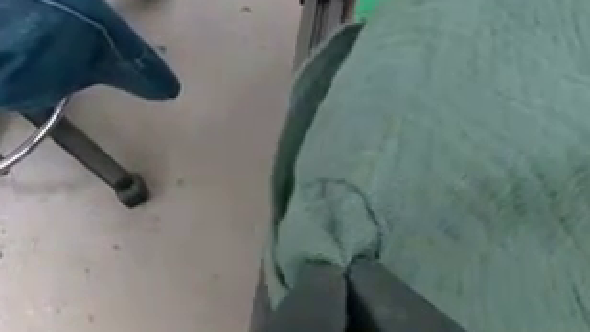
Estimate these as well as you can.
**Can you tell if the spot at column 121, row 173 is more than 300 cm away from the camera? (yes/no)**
No.

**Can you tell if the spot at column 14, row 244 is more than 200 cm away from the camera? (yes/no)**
No.

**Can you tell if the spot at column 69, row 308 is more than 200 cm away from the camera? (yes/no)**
No.

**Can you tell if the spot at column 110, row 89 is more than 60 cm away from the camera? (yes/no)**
Yes.

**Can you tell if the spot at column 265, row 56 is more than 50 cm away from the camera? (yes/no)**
Yes.

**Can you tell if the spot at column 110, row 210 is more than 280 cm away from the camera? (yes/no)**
No.

